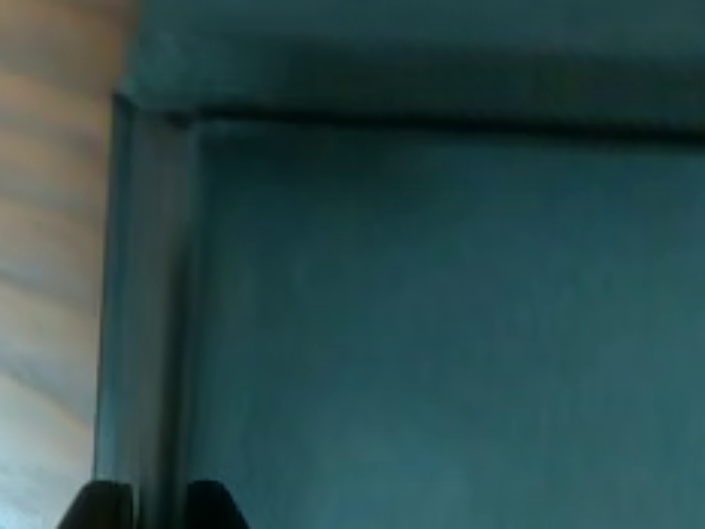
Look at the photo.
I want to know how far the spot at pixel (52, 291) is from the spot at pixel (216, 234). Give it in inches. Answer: About 1 in, straight-line.
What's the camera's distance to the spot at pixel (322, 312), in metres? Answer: It's 0.17 m away.
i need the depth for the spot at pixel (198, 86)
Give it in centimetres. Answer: Looks like 16 cm.
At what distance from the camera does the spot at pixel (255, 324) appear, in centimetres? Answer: It's roughly 16 cm from the lens.
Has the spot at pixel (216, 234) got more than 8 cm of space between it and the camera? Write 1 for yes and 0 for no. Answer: 1
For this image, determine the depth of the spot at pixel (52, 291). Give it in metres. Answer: It's 0.16 m away.
